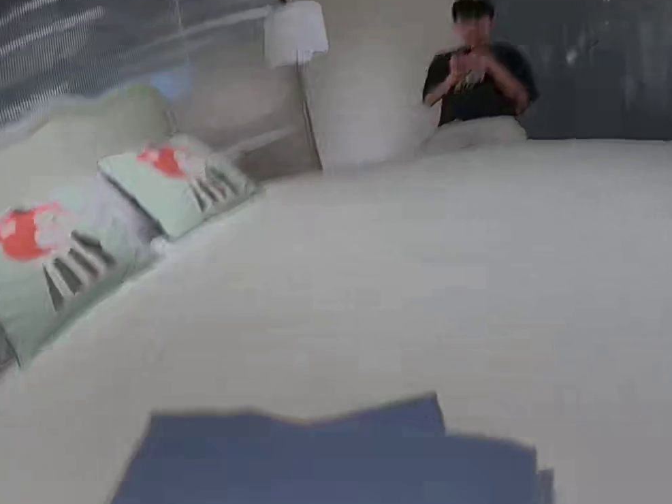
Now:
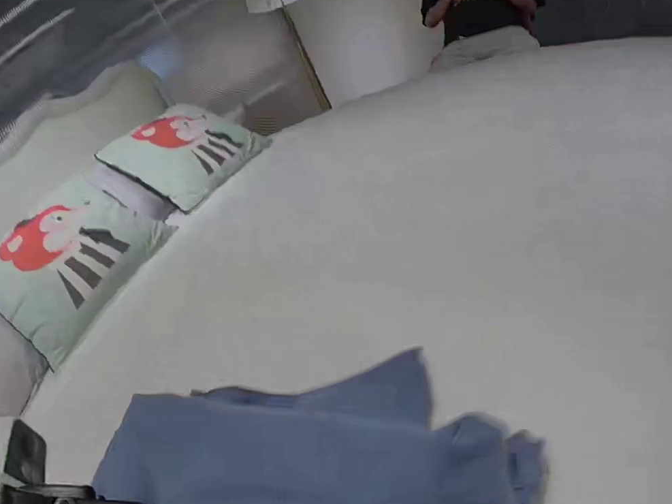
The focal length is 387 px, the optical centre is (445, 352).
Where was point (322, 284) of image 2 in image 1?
[322, 328]
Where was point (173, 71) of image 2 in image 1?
[183, 100]
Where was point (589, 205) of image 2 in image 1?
[570, 287]
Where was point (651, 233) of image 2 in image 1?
[622, 314]
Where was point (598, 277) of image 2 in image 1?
[577, 346]
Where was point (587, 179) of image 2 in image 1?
[568, 265]
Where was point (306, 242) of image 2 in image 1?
[304, 289]
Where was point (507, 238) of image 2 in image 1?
[498, 308]
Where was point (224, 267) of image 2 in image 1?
[217, 299]
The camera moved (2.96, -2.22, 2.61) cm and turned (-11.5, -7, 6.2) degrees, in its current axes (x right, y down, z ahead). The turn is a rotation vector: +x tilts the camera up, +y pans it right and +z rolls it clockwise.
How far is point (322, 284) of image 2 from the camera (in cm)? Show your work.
Match in image 1: (322, 328)
Lens distortion: small
With the camera's turn undone = (322, 328) rotated by (11.5, 7, -6.2) degrees = (364, 261)
Parallax in x = 364 - 322 = 42 px
Pixels from centre = 364 - 445 = -81 px
Depth = (focal length * move right - pixels from centre * move ahead) / parallax = (387 * 2.96 - (-81) * 2.61) / 42 = (1145.52 - (-211.41)) / 42 = 1356.93 / 42 = 32.3 cm
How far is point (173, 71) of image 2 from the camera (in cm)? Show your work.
Match in image 1: (183, 100)
Lens distortion: too large to triangulate
Depth ≈ 117.8 cm
